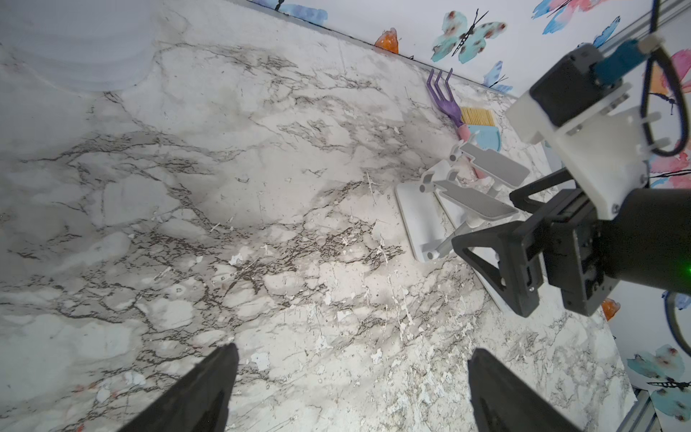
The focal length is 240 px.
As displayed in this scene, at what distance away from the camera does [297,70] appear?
333mm

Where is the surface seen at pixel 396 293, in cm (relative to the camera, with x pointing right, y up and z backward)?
(6.1, -8.8, -30.9)

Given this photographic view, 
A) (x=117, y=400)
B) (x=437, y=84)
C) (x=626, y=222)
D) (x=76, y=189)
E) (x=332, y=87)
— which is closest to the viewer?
(x=626, y=222)

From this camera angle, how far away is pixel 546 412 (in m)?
0.06

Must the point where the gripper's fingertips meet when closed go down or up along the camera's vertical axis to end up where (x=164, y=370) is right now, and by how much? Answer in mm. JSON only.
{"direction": "down", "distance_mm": 60}

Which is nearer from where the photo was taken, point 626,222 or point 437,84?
point 626,222

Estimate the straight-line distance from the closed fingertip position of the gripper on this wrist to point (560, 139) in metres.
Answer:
0.16

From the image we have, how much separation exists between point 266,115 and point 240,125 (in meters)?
0.03

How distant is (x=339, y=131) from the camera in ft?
1.11

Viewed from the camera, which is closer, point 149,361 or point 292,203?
point 149,361

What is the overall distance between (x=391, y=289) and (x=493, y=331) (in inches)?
7.79

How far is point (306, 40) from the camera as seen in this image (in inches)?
14.00

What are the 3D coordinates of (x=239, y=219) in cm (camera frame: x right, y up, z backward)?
(-11.1, 0.1, -24.6)

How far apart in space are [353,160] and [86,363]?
307 mm

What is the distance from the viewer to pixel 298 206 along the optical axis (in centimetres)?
27.9

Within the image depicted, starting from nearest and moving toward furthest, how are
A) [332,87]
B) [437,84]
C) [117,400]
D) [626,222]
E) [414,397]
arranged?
[626,222] → [117,400] → [414,397] → [332,87] → [437,84]

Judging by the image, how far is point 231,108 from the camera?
274mm

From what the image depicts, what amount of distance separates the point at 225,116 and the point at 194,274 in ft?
0.53

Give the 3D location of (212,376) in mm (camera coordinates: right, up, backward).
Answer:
(-43, -46, -77)

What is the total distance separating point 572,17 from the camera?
49.8 centimetres

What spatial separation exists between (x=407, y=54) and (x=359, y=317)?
482 millimetres

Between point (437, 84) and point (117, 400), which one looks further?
point (437, 84)

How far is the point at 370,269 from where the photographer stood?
0.30 m

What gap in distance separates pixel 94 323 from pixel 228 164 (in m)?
0.16

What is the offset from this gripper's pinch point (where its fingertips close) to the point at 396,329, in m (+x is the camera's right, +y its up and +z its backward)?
(0.057, -0.073, -0.199)

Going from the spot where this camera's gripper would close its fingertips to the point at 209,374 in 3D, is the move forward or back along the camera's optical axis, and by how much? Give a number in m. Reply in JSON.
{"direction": "back", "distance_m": 0.020}

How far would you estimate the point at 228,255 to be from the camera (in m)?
0.23
